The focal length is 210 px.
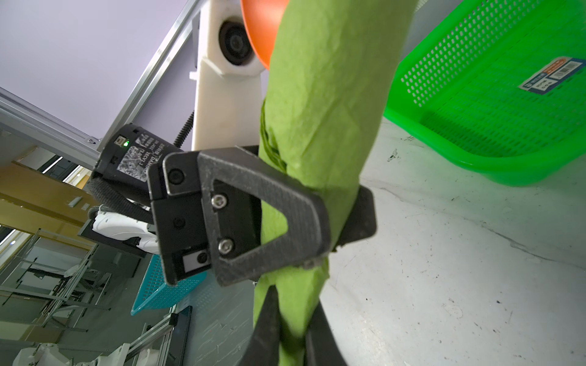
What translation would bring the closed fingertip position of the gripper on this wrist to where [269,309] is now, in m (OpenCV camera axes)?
(-0.007, -0.005, -0.018)

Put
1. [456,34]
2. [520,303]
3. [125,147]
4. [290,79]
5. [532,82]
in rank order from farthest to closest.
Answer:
[456,34], [532,82], [520,303], [125,147], [290,79]

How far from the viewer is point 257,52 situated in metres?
0.09

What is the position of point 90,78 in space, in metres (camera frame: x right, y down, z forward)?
(-0.429, -0.199, 0.440)

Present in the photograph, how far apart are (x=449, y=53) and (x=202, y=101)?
43.0 cm

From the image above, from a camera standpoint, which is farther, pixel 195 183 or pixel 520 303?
pixel 520 303

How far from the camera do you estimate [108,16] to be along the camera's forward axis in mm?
386

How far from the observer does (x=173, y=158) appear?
106mm

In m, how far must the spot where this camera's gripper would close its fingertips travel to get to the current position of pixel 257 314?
0.02

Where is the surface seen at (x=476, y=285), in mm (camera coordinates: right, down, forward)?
(212, 115, 233)

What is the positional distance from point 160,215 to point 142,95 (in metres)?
0.47

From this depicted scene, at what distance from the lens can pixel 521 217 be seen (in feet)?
0.77

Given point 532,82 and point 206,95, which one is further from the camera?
point 532,82

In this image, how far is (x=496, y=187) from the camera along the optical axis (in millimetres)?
264

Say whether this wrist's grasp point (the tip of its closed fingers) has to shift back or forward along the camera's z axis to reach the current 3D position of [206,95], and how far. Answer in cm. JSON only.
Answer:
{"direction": "forward", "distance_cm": 2.4}

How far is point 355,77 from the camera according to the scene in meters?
0.05

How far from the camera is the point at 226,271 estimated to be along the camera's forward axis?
98 mm

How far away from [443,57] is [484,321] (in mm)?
369

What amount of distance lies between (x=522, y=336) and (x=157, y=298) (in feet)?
2.43

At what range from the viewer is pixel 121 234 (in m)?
0.35

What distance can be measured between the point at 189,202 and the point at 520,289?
32.3cm

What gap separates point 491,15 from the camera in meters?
0.33

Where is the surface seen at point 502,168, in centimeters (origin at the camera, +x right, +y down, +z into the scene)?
(20.3, -0.8, 19.5)

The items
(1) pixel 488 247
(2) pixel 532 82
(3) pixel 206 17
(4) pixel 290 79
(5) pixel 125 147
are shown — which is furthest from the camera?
(2) pixel 532 82

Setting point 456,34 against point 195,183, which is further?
point 456,34

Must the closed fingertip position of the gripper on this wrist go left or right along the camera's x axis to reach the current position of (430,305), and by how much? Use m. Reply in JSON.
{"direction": "right", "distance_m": 0.174}
